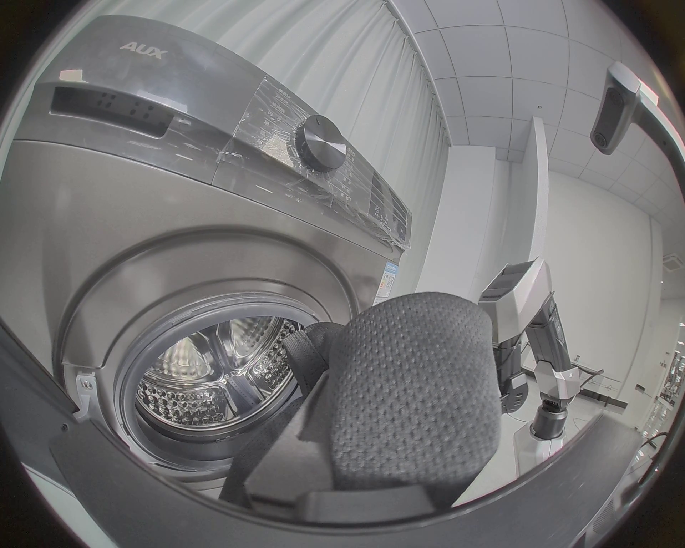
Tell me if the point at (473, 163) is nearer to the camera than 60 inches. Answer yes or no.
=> no
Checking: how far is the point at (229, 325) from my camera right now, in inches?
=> 17.7 inches
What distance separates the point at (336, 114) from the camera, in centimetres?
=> 75.2 centimetres
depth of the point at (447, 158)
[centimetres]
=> 239.3 centimetres
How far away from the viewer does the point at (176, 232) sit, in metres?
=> 0.109 metres
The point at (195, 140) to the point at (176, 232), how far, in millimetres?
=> 70 millimetres
